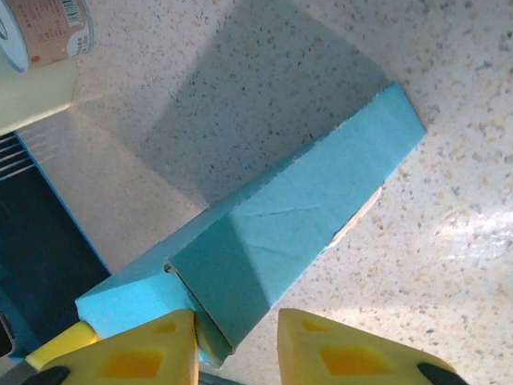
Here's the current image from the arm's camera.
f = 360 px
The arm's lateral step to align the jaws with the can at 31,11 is 162mm left.
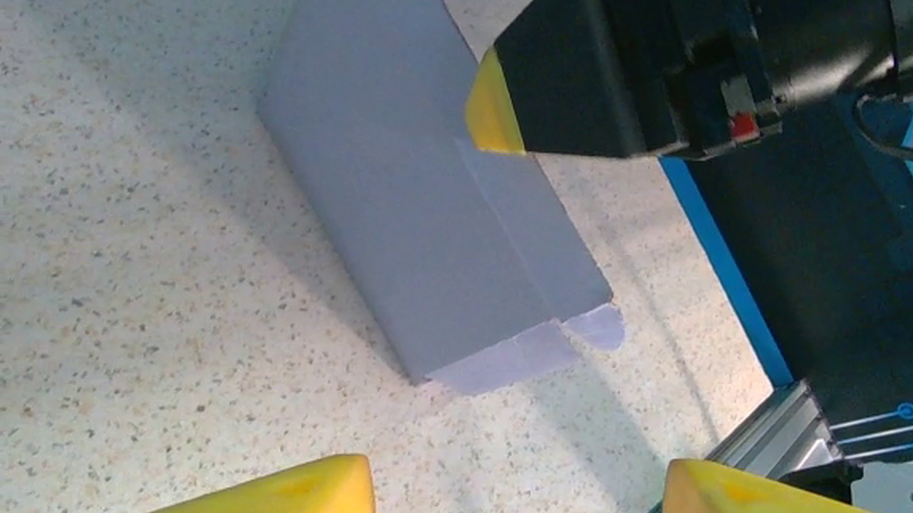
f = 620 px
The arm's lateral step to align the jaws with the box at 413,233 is 52mm left.
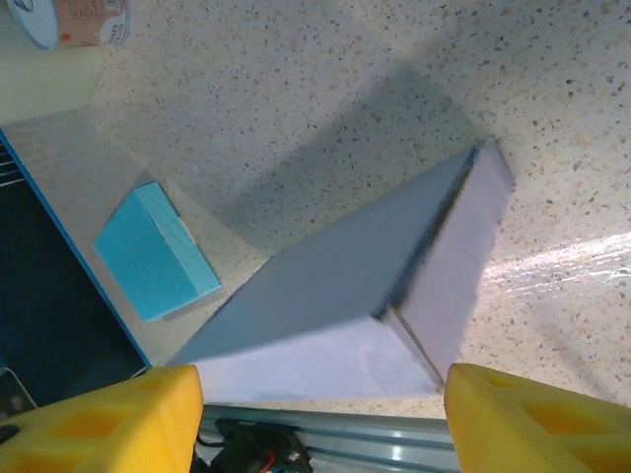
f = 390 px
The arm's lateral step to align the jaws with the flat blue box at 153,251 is 183mm left.
